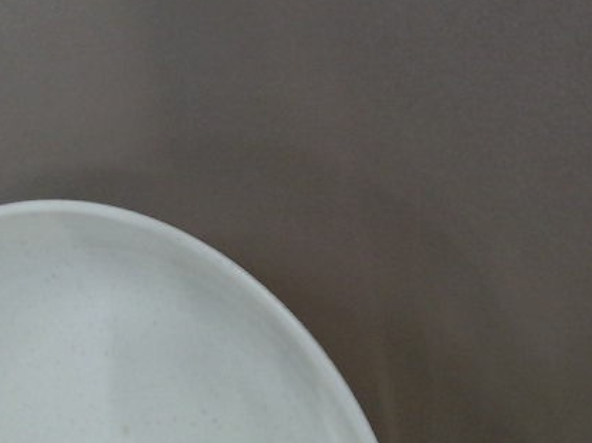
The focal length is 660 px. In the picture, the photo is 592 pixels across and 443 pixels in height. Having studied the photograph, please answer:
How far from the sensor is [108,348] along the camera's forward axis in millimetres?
196

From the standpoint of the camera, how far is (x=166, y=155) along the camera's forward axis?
0.196 meters

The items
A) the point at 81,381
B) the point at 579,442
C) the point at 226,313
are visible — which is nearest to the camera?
the point at 579,442

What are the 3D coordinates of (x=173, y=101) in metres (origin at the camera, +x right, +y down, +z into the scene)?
(-0.035, -0.034, 0.194)

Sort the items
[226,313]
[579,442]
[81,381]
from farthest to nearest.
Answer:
1. [81,381]
2. [226,313]
3. [579,442]

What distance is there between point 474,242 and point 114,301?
0.104 m

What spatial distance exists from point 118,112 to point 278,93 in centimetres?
5.2

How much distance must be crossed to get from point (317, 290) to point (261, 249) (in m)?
0.020

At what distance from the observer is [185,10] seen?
19.2cm

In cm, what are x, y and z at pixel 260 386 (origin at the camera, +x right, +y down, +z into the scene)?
(-1.0, 4.5, 17.7)

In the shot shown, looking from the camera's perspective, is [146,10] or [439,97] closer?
[439,97]

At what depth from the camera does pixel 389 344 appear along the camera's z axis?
0.173 m

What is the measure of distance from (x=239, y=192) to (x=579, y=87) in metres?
0.093

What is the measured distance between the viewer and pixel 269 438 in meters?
0.178

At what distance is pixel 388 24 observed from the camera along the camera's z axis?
0.170 metres

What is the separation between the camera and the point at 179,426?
18.9 centimetres

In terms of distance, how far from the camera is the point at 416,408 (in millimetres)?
171

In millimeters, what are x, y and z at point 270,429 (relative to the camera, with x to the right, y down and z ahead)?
(-7, 57, 177)

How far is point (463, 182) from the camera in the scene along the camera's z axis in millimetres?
164

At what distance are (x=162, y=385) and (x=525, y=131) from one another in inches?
4.81

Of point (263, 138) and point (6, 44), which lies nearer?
point (263, 138)

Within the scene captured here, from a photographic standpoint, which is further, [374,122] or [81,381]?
[81,381]

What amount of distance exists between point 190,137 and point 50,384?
89 mm
